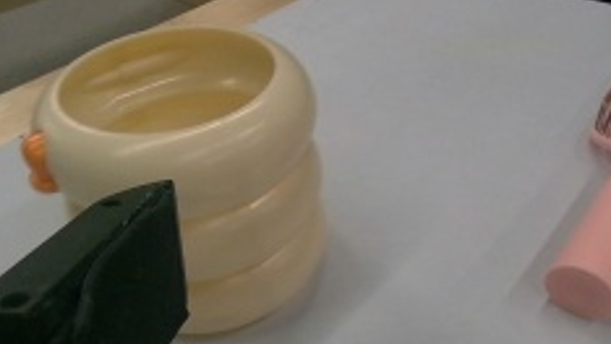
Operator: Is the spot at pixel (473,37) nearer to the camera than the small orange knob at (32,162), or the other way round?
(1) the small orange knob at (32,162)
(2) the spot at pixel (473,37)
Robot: (1)
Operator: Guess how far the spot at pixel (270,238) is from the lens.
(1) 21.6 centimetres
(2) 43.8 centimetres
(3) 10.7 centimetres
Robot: (1)
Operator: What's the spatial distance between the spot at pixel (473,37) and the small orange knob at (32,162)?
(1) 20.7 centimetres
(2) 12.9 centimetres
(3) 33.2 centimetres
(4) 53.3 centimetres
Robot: (3)
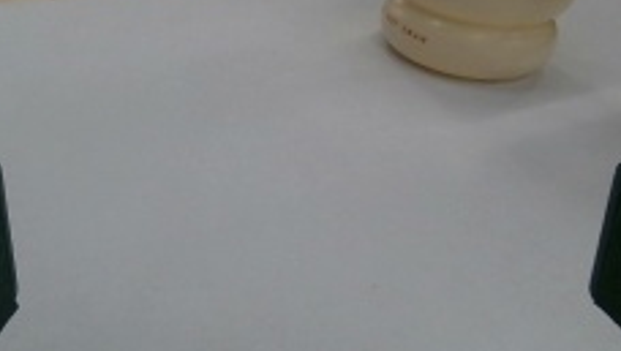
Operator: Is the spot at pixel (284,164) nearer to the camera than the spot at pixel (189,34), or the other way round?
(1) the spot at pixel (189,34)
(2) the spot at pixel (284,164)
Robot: (2)
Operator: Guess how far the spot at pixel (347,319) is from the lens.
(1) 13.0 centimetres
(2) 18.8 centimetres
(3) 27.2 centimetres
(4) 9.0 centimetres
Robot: (2)
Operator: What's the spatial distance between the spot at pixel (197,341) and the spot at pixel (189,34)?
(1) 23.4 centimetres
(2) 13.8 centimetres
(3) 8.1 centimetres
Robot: (1)
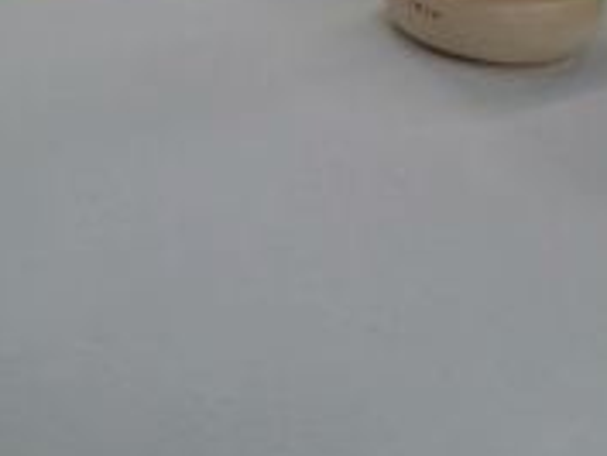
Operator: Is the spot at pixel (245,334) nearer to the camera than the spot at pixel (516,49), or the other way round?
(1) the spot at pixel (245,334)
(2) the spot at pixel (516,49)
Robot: (1)
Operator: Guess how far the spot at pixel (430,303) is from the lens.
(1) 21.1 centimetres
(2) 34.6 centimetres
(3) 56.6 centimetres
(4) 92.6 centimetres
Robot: (1)
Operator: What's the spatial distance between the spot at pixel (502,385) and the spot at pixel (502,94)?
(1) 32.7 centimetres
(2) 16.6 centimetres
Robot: (2)
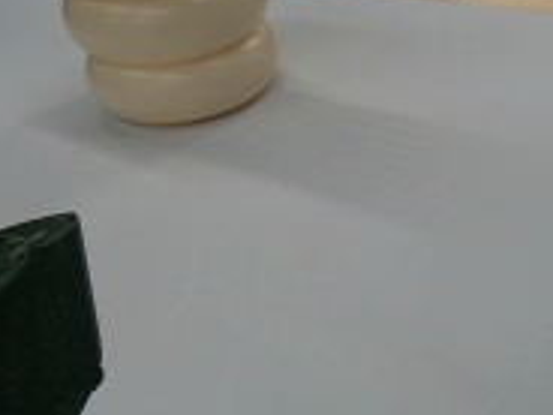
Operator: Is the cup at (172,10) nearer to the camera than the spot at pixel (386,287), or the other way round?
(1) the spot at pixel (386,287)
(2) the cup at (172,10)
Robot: (1)
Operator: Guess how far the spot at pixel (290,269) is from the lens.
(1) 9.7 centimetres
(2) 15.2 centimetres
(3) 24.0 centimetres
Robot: (3)
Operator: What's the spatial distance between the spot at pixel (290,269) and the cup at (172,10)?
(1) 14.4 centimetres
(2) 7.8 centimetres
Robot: (1)
